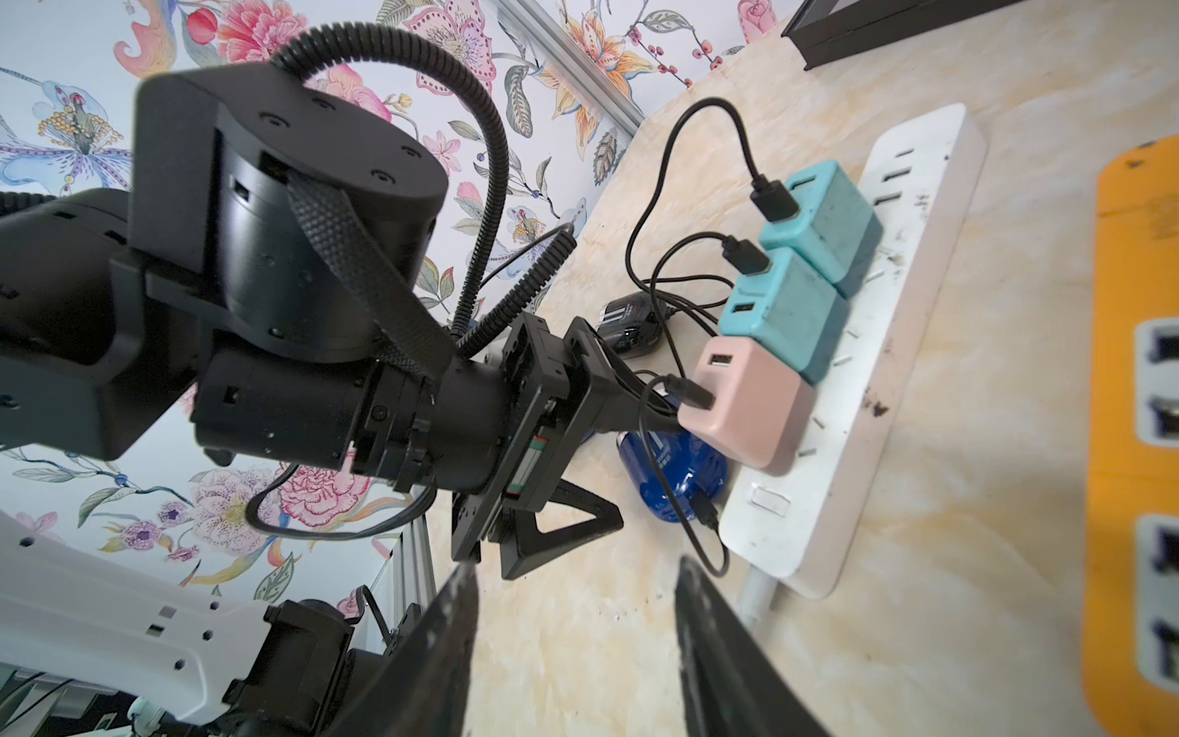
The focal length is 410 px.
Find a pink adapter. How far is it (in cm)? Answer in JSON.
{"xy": [747, 409], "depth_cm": 16.2}
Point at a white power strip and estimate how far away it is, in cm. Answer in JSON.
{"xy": [893, 358], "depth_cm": 17.5}
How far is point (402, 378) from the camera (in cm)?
15.1
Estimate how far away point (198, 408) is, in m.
0.12
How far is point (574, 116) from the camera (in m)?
0.74
